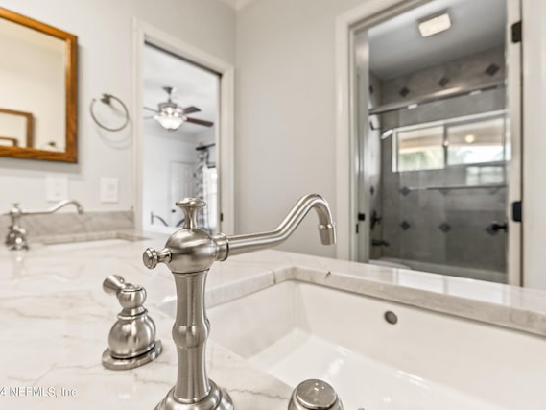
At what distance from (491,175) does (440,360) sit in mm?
2548

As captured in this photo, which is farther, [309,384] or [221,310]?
[221,310]

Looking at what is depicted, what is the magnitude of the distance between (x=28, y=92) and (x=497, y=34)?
9.86 ft

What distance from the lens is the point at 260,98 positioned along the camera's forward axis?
1722 mm

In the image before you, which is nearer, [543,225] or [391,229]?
[543,225]

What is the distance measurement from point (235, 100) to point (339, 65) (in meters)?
0.76

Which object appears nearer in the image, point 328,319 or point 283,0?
point 328,319

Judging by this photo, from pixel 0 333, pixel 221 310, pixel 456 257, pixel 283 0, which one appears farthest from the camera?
pixel 456 257

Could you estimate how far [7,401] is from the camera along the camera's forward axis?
26 cm

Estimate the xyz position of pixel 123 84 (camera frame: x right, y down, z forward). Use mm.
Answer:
(-728, -583, 1391)

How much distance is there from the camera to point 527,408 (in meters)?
0.43

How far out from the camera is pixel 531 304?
471mm

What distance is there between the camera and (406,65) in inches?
104

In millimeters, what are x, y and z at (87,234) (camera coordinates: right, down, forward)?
(-818, 132, 1266)

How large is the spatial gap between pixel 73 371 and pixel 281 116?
148 centimetres

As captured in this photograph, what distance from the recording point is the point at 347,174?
132 centimetres

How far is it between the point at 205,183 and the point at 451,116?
12.7 feet

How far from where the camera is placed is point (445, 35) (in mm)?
2155

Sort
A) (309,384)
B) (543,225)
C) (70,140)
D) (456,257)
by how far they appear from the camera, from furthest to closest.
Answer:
(456,257) → (70,140) → (543,225) → (309,384)

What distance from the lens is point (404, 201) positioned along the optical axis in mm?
2842

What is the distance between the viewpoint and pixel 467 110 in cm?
254

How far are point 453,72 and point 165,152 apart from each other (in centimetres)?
421

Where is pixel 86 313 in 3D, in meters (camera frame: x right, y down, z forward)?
(-0.30, 0.17, 0.46)
